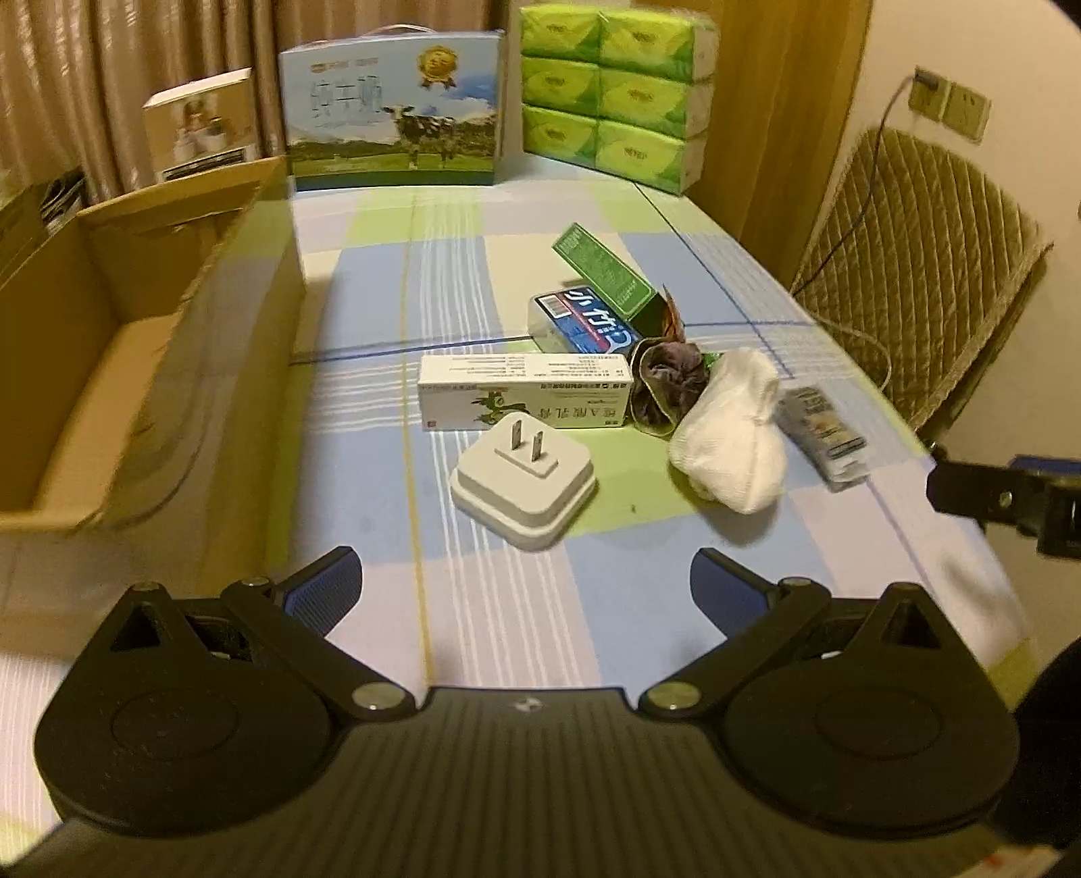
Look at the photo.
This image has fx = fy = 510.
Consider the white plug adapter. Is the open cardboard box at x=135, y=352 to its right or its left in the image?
left
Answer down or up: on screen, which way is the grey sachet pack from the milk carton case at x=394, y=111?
down
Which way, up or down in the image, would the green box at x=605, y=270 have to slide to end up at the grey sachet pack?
down
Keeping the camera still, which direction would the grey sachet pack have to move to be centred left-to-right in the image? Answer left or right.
left
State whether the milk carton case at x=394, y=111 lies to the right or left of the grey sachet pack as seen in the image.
left
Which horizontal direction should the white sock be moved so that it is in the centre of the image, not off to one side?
left
